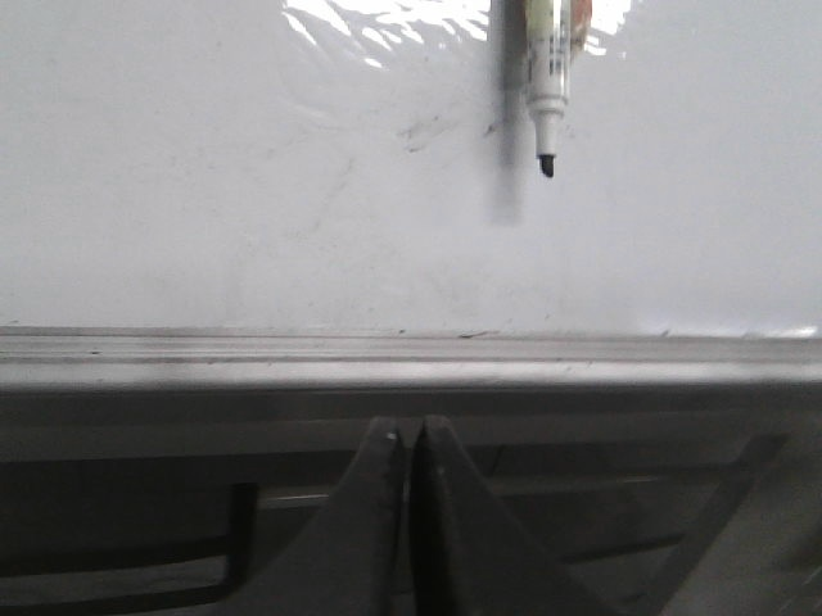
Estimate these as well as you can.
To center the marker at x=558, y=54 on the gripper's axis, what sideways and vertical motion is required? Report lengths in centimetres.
right by 5 and up by 7
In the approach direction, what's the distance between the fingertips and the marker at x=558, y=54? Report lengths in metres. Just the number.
0.14
